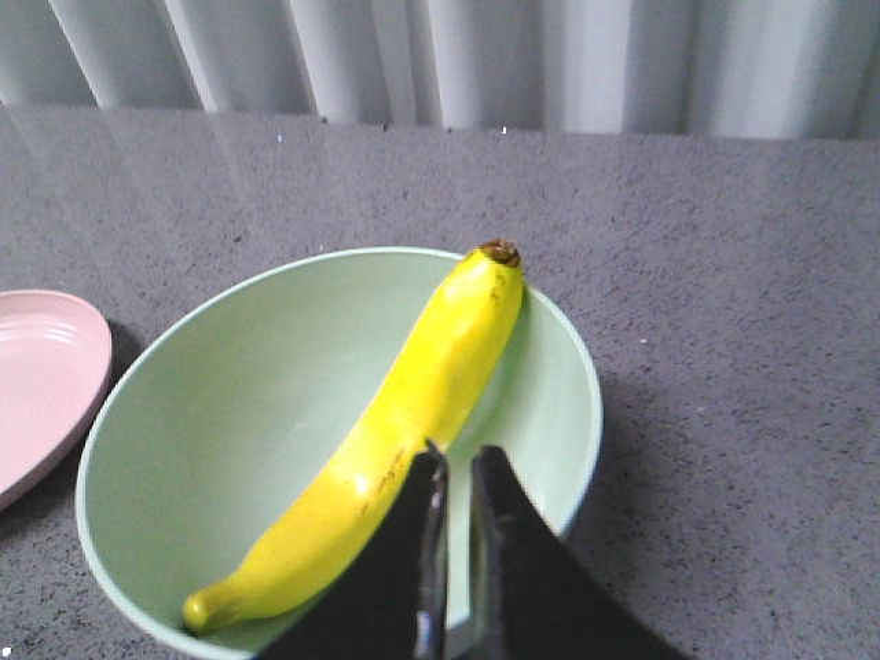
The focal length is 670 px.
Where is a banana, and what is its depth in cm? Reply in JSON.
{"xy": [435, 381], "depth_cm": 28.4}
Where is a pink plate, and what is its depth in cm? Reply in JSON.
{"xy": [57, 347], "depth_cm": 44.1}
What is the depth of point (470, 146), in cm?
59.7
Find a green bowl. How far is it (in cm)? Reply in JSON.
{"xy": [234, 409], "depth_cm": 32.5}
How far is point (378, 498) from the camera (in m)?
0.281
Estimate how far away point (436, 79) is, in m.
0.617
